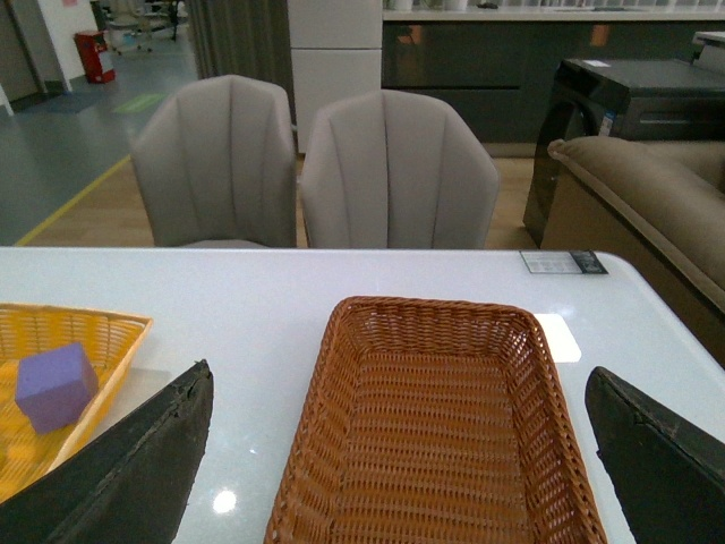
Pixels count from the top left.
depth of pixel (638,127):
63.1 inches
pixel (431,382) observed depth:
21.4 inches
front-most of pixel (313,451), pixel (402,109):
Pixel (313,451)
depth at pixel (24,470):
17.3 inches
